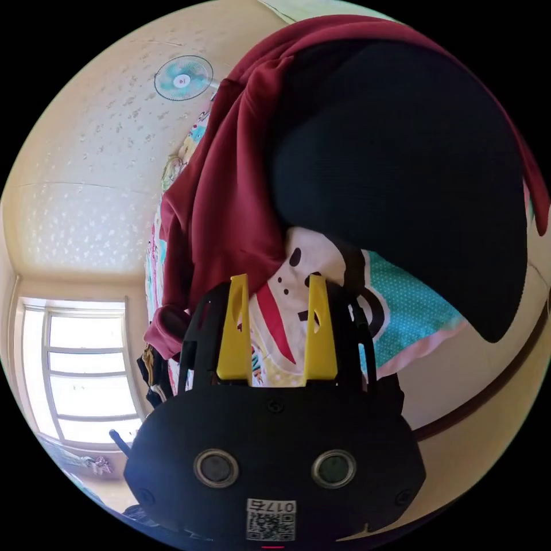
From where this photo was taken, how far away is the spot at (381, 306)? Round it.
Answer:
About 12 centimeters
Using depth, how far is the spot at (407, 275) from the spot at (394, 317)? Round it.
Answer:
About 4 centimeters
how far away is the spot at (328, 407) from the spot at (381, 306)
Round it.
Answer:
About 11 centimeters
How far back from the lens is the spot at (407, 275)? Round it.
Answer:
About 10 centimeters
